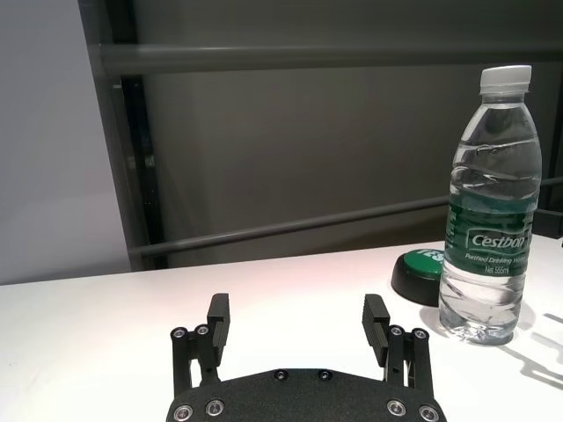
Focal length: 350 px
the point at (494, 360) depth	27 centimeters
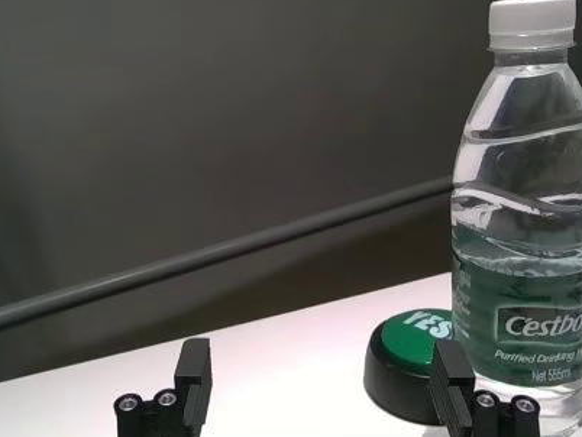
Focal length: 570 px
the point at (549, 395) depth	24 centimeters
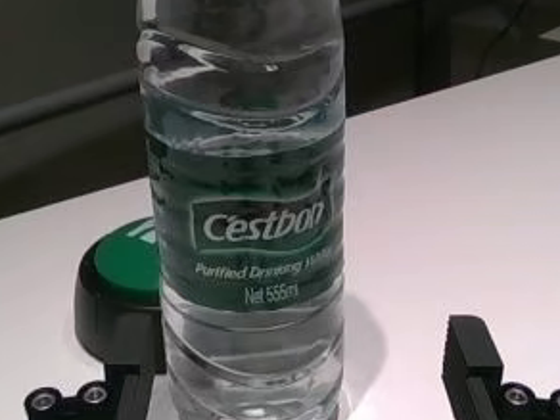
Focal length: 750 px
the point at (12, 22) depth	82 centimeters
